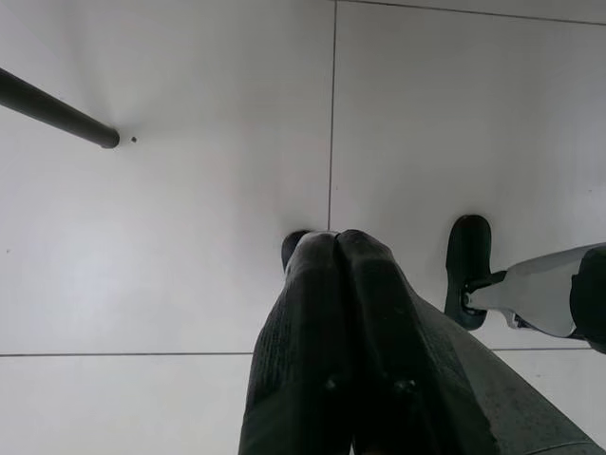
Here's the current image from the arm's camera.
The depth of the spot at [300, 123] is 591 mm.
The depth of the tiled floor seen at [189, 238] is 592 mm.
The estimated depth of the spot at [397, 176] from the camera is 612 mm.
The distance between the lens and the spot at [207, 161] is 582 mm.
